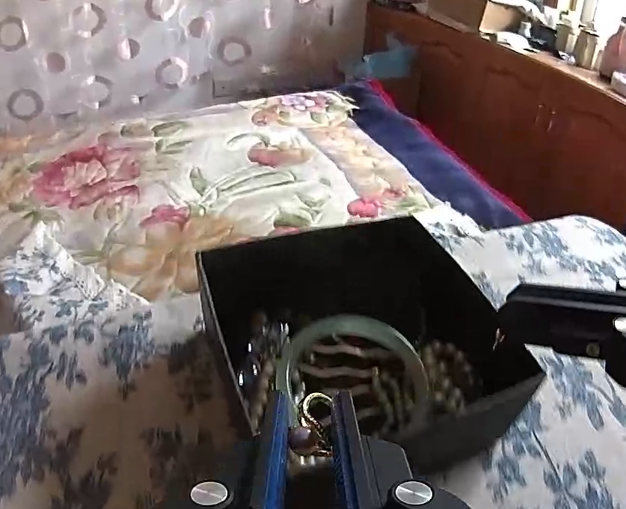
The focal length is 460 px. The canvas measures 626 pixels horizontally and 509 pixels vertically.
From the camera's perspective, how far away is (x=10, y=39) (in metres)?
1.401

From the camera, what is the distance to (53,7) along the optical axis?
141.9cm

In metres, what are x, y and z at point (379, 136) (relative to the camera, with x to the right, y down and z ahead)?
(0.178, -0.318, 1.205)

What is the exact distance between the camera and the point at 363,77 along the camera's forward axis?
5.672ft

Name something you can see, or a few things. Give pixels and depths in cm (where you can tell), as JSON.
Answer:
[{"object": "dark stone", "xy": [307, 433]}, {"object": "wooden sideboard", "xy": [558, 117], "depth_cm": 127.6}, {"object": "green jade bangle", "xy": [348, 331]}, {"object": "black open box", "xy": [469, 425], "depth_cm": 17.2}, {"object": "floral quilt", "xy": [190, 183], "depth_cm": 95.6}]

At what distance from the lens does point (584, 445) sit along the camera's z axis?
207 millimetres

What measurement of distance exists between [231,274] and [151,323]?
67mm

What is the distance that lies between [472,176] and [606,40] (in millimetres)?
840

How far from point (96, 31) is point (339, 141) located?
1209 mm

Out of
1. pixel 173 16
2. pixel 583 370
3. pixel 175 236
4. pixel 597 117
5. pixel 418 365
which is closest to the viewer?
pixel 418 365

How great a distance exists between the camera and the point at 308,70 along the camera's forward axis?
2.055 meters

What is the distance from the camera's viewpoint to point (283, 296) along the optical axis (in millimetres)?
255

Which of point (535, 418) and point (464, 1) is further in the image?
point (464, 1)

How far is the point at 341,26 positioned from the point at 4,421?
2.172 m

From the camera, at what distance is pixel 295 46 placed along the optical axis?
6.434 ft

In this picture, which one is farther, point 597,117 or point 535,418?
point 597,117

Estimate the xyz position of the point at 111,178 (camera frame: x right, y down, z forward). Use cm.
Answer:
(-45.0, -17.7, 95.8)

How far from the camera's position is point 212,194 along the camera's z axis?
0.922 metres
